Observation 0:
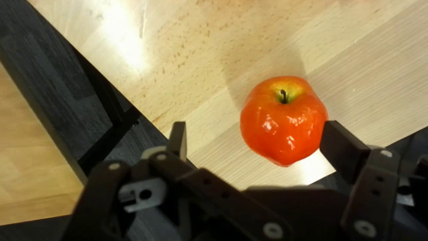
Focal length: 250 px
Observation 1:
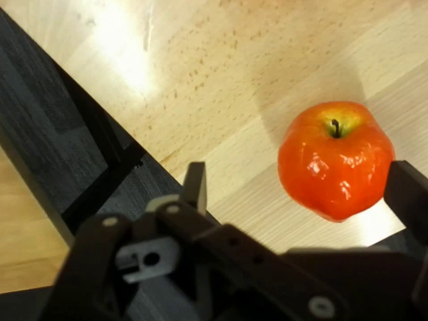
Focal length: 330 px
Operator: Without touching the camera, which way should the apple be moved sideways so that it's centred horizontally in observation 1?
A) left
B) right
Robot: A
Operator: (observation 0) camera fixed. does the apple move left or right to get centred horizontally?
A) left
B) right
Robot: A
